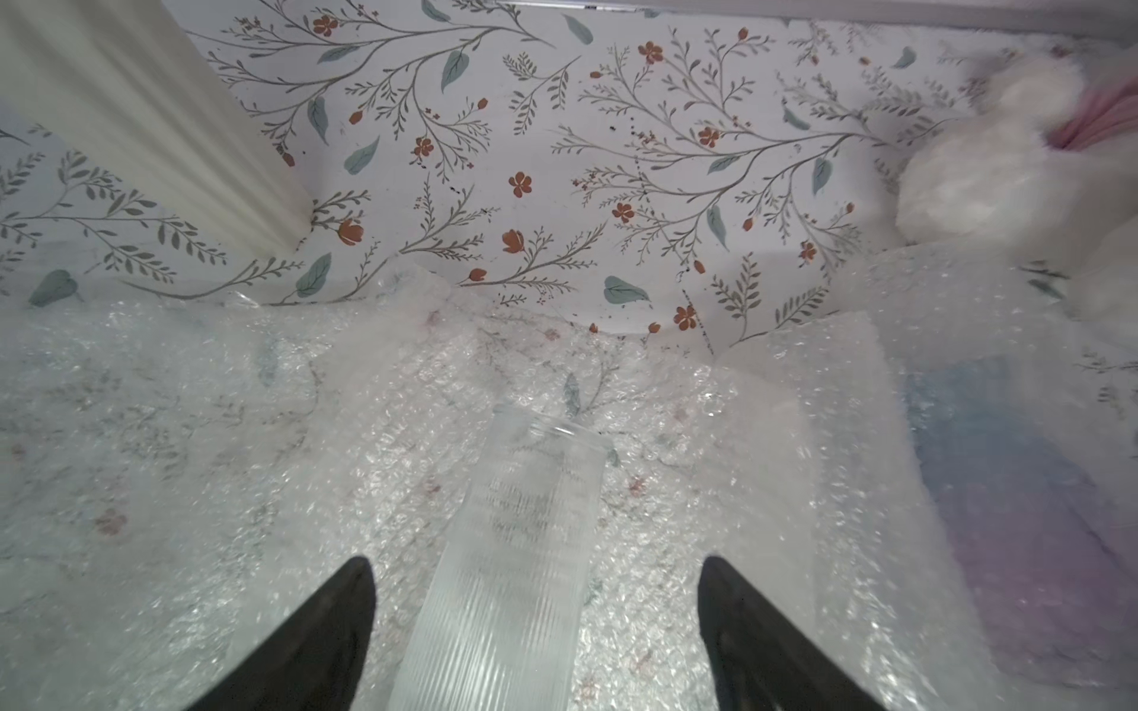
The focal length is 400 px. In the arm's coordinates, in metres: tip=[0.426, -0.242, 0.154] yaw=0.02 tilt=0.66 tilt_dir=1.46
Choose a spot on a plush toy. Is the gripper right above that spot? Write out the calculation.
Plush toy: pixel (981, 186)
Going straight down, the gripper lands at: (518, 489)
Error right in the picture ≈ 0.263 m
Error up in the picture ≈ 0.162 m
Picture right, in the arm's axes = (cos(yaw), sin(yaw)) = (cos(0.02), sin(0.02)) = (1.000, 0.020)
Picture up, in the arm's axes = (-sin(yaw), cos(yaw)) = (-0.020, 1.000)
Move = error right × picture right + error up × picture up = 0.263 × (1.000, 0.020) + 0.162 × (-0.020, 1.000) = (0.260, 0.167) m
Goal = tip + move = (0.426, -0.242) + (0.260, 0.167) = (0.686, -0.075) m
Distance to move = √(0.260² + 0.167²) = 0.309 m
Lined up (within 0.02 m)? 0.309 ≥ 0.02, so no
